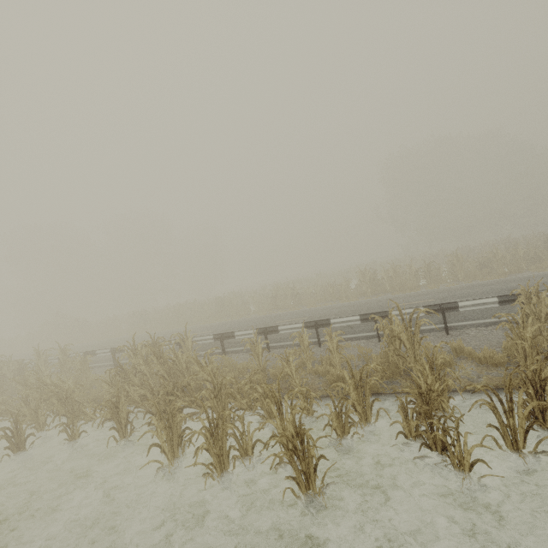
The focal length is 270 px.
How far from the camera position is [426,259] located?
27844 mm

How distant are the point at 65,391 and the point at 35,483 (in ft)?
7.24

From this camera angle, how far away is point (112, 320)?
27625 millimetres

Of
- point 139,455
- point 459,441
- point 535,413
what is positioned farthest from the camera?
point 139,455

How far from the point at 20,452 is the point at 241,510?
22.1 ft

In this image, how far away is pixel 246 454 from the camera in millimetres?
5148

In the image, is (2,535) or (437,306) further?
(437,306)

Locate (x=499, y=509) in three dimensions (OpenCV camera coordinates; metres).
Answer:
(3.13, 3.27, 3.80)

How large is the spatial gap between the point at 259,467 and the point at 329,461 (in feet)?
4.52

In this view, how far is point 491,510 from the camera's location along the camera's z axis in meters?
3.81

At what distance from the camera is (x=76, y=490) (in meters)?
6.11

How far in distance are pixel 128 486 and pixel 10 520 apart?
2.33 m

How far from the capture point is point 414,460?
4.27m

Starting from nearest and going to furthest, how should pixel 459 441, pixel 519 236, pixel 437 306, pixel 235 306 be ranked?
1. pixel 459 441
2. pixel 437 306
3. pixel 235 306
4. pixel 519 236

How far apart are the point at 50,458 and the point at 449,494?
983 centimetres

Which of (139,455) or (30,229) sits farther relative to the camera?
(30,229)

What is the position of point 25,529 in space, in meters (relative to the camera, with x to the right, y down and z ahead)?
(-4.79, 4.92, 5.27)

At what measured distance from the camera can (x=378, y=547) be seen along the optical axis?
144 inches

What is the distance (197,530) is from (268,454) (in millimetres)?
1887

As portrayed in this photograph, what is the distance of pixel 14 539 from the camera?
5.10 m

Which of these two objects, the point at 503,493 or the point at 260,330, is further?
the point at 260,330
